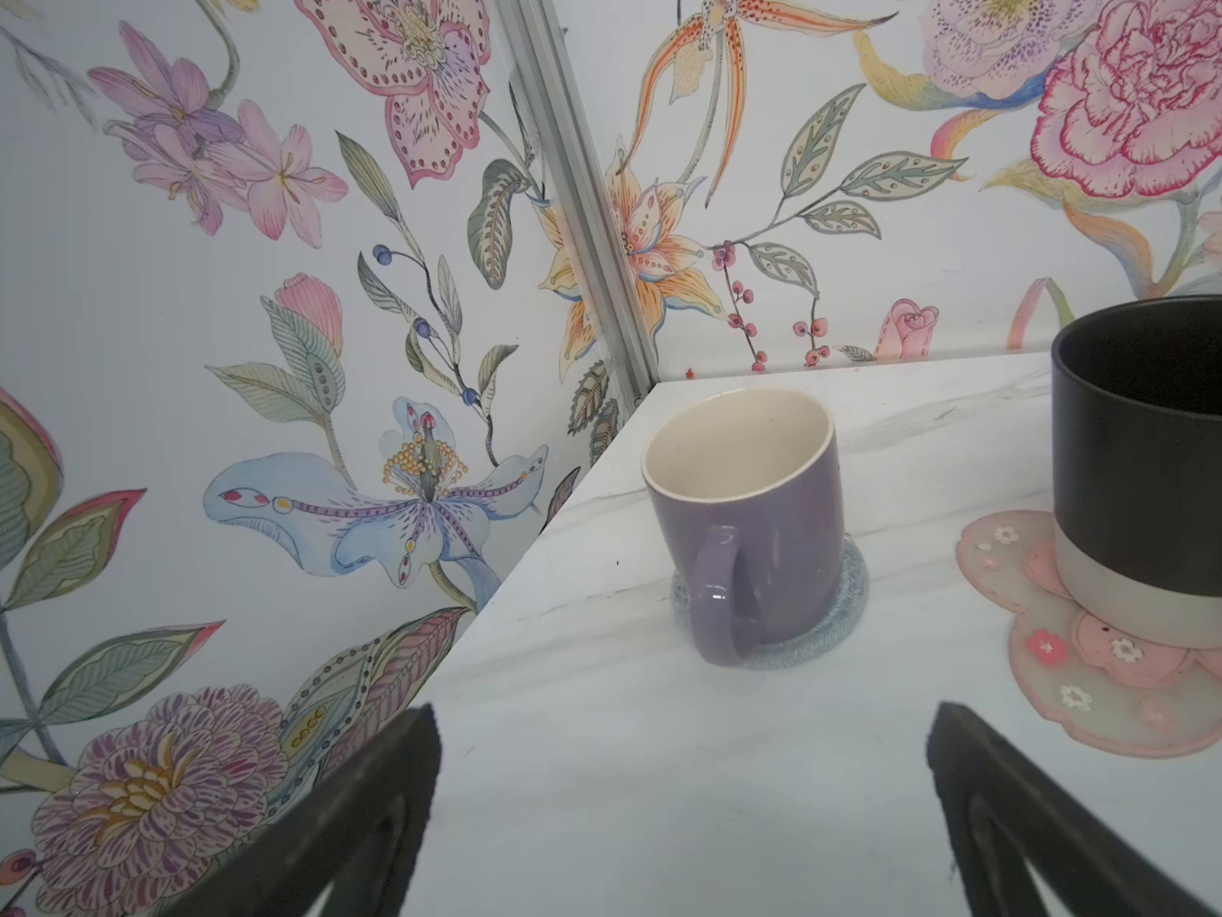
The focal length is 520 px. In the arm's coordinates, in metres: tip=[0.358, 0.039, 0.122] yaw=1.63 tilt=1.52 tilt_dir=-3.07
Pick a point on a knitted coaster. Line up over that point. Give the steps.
Knitted coaster: at (812, 644)
Going straight down, the gripper lands: below the picture
Error right in the picture ~ 0.033 m
Error up in the picture ~ 0.108 m
Picture right, in the arm's axes = (cos(yaw), sin(yaw)) = (cos(1.63), sin(1.63)) = (-0.059, 0.998)
Picture up, in the arm's axes = (-sin(yaw), cos(yaw)) = (-0.998, -0.059)
Move = error right * picture right + error up * picture up = 0.033 * (-0.059, 0.998) + 0.108 * (-0.998, -0.059) = (-0.110, 0.027) m
Target = tip + move = (0.358, 0.039) + (-0.110, 0.027) = (0.248, 0.066) m
Distance to move = sqrt((-0.110)**2 + 0.027**2) = 0.113 m
Lined up to begin with (within 0.02 m)? 0.113 >= 0.02, so no
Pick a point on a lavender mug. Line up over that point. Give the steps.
Lavender mug: at (741, 463)
Going straight down, the gripper lands: below the picture
Error right in the picture ~ 0.017 m
Error up in the picture ~ 0.178 m
Picture right, in the arm's axes = (cos(yaw), sin(yaw)) = (cos(1.63), sin(1.63)) = (-0.059, 0.998)
Picture up, in the arm's axes = (-sin(yaw), cos(yaw)) = (-0.998, -0.059)
Move = error right * picture right + error up * picture up = 0.017 * (-0.059, 0.998) + 0.178 * (-0.998, -0.059) = (-0.179, 0.006) m
Target = tip + move = (0.358, 0.039) + (-0.179, 0.006) = (0.179, 0.045) m
Distance to move = sqrt((-0.179)**2 + 0.006**2) = 0.179 m
Lined up to begin with (within 0.02 m)? 0.179 >= 0.02, so no
